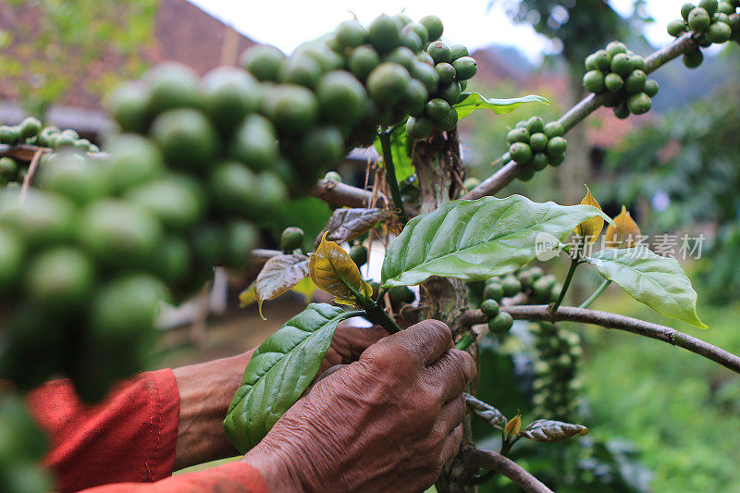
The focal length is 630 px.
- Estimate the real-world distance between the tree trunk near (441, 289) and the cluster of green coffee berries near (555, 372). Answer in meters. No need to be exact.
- It's about 0.26 m.
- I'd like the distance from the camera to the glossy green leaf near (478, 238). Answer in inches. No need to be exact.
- 13 in, roughly.
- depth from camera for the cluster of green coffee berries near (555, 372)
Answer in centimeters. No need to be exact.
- Approximately 61 cm.
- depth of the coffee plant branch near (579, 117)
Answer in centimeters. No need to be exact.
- It's about 42 cm away.
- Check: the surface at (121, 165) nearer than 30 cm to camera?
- Yes
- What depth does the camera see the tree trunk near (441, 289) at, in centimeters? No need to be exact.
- Depth: 41 cm.
